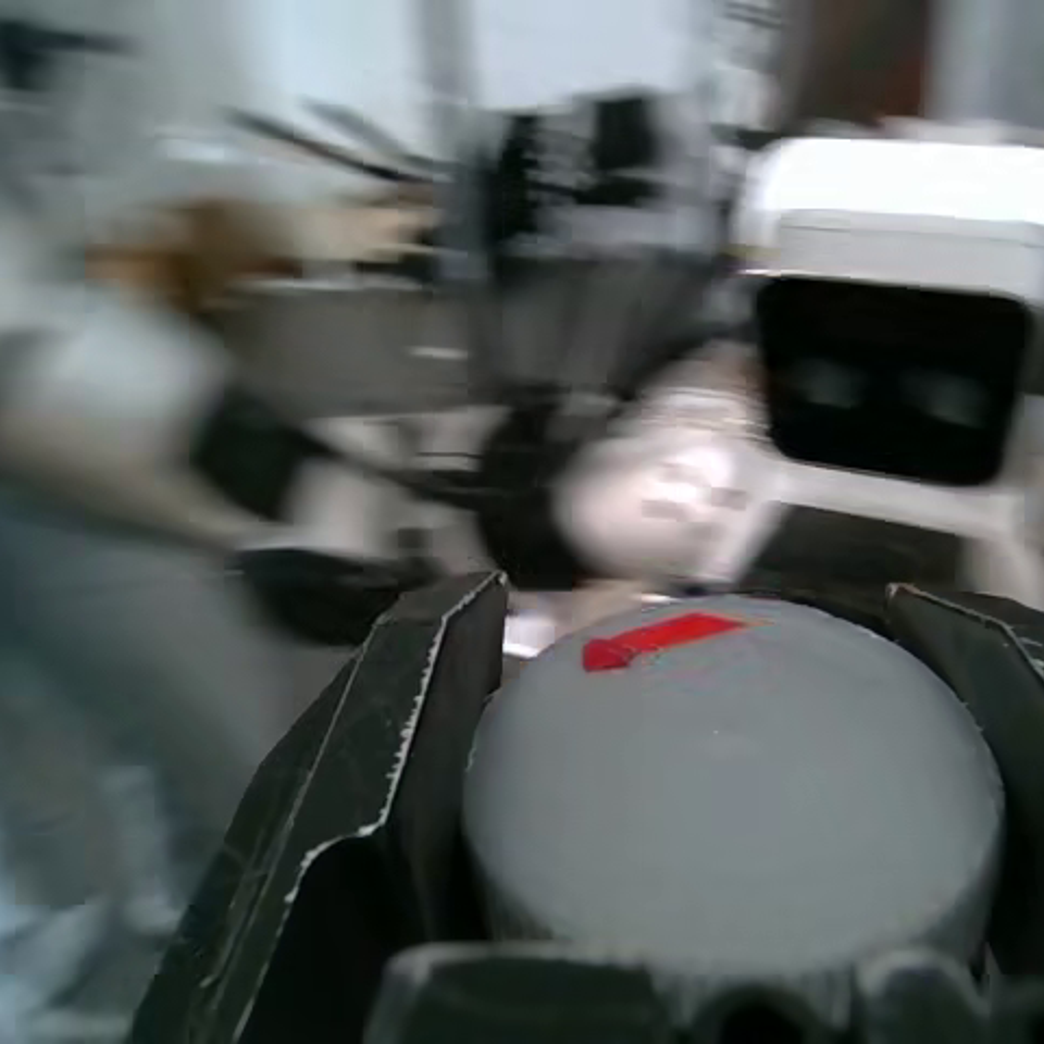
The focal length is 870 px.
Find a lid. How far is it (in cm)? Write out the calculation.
Location: (734, 784)
Edges: (469, 773), (1001, 798)
Size in pixels = sqrt((1001 - 469)^2 + (798 - 773)^2) = 533 px
Actual size: about 4.6 cm
Distance = focal length * actual size / size in pixels = 870 * 4.6 / 533 = 7.5 cm
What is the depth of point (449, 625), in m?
0.079
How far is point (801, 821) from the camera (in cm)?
6.8
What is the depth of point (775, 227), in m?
0.123
